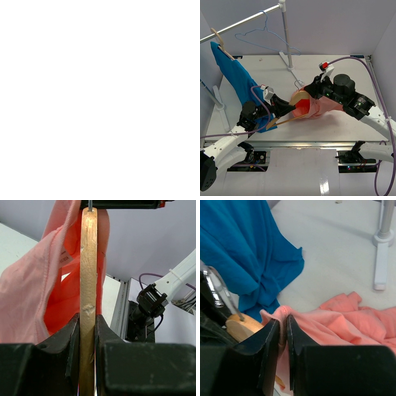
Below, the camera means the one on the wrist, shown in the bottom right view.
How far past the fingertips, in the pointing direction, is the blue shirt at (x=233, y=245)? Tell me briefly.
Approx. 23.4cm.
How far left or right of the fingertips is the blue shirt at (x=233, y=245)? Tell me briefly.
From here, 12.1cm to the left.
